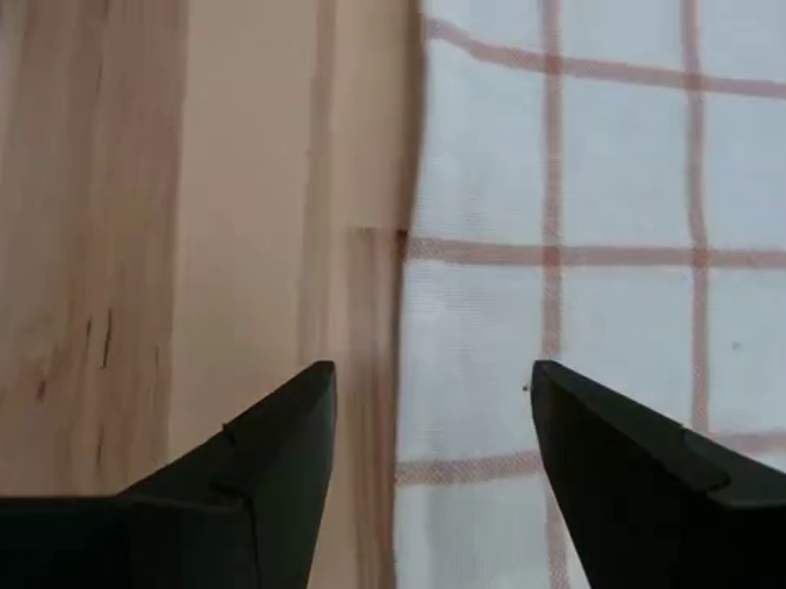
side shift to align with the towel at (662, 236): Right 8.7 cm
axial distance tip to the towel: 8.8 cm
